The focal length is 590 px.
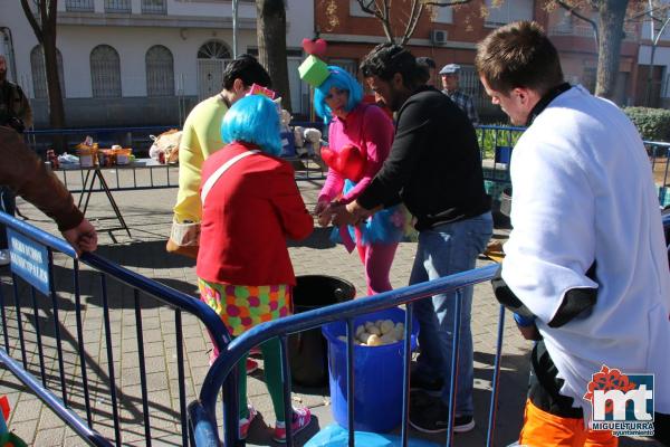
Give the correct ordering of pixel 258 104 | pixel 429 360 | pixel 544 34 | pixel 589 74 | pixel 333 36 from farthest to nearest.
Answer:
1. pixel 589 74
2. pixel 333 36
3. pixel 429 360
4. pixel 258 104
5. pixel 544 34

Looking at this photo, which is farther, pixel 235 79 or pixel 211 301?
pixel 235 79

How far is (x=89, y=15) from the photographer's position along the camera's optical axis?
72.4ft

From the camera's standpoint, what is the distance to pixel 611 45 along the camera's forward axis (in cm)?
1582

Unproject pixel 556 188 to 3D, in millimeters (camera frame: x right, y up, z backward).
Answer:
(585, 93, -1545)

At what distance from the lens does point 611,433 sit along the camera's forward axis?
1.85 m

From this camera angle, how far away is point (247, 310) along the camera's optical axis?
9.01 feet

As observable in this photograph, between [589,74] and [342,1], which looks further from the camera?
[589,74]

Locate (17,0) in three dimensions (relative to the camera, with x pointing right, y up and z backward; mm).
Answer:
(-11458, 8035, -21109)

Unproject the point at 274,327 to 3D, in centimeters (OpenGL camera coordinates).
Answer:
(-17, -30, -167)

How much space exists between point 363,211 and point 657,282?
157 cm

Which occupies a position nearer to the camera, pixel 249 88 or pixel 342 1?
pixel 249 88

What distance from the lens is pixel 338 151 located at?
3.56 m

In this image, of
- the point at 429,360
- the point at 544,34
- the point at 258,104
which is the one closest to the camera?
the point at 544,34

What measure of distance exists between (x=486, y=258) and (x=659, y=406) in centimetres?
441

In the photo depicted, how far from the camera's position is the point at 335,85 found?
3.47 m

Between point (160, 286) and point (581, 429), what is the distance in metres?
1.45

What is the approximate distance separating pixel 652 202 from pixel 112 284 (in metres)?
4.65

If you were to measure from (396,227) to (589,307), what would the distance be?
1931 mm

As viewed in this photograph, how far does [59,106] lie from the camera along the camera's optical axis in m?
15.8

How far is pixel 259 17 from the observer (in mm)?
9445

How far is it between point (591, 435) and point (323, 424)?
5.22 feet

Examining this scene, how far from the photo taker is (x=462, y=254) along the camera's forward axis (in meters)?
2.85
